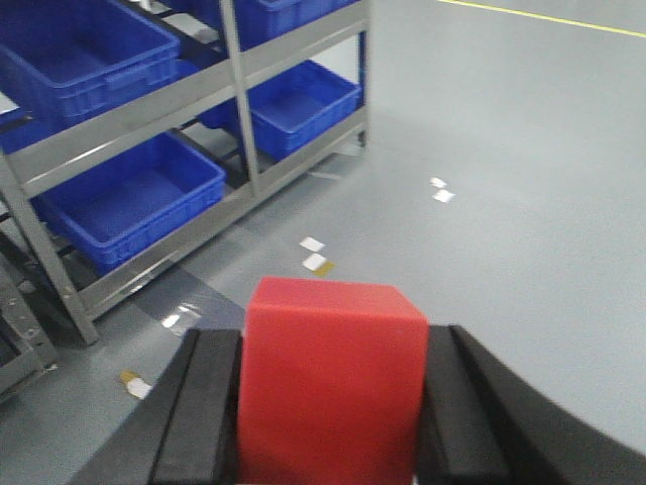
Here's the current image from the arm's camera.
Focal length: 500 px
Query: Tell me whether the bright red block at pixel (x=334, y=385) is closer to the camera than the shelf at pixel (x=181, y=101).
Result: yes
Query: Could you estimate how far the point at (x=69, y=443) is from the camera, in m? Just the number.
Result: 1.142
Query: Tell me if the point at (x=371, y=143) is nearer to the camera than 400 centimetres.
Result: yes
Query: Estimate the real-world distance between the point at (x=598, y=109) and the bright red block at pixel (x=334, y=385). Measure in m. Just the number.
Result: 2.357
